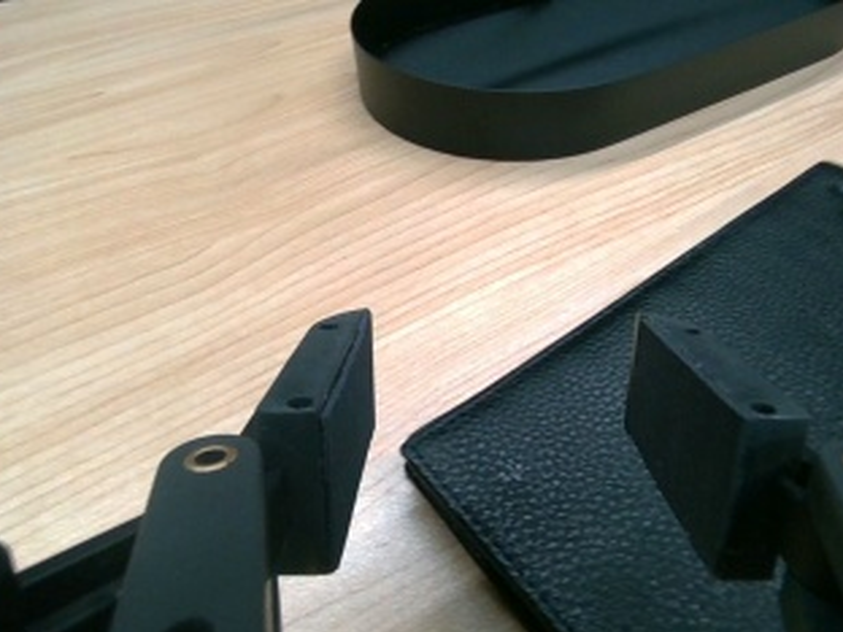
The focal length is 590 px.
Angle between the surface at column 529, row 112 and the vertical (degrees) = 1
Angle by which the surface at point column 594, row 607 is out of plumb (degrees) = 87
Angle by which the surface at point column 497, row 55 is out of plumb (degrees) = 89
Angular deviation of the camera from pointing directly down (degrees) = 43
